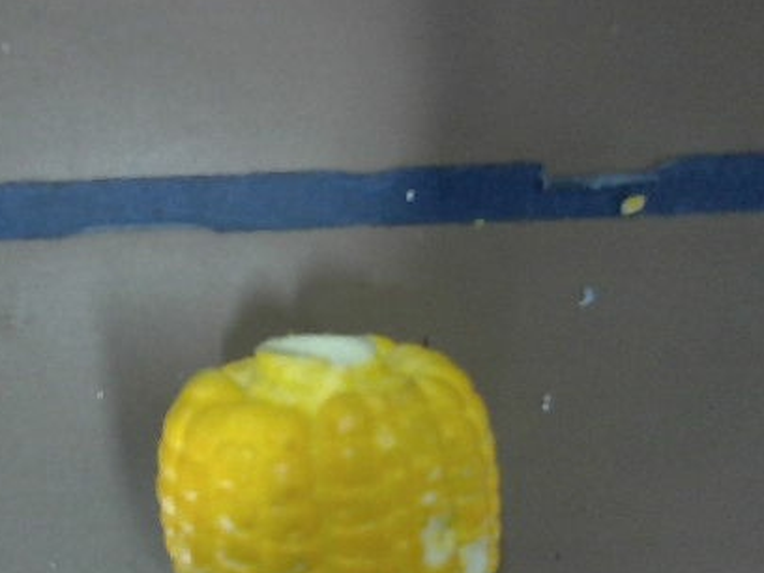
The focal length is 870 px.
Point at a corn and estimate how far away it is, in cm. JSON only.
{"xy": [328, 478], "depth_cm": 11.8}
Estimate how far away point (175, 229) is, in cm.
15.9
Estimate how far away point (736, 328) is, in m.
0.160
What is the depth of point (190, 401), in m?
0.132
